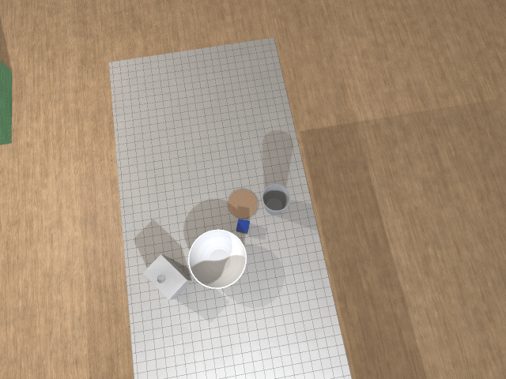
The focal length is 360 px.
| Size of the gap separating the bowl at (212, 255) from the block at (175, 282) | 0.017 meters |
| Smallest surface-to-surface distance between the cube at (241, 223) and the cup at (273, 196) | 0.059 meters |
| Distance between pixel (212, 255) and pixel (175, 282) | 0.141 meters |
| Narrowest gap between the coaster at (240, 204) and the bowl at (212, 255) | 0.074 meters |
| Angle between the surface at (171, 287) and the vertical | 90° |
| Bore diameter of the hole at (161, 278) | 0.024 meters |
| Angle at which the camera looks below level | 74° |
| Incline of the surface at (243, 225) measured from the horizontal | 0° |
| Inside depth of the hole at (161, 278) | 0.007 meters |
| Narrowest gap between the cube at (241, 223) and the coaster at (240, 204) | 0.008 meters |
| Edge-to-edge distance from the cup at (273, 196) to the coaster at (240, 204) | 0.023 meters |
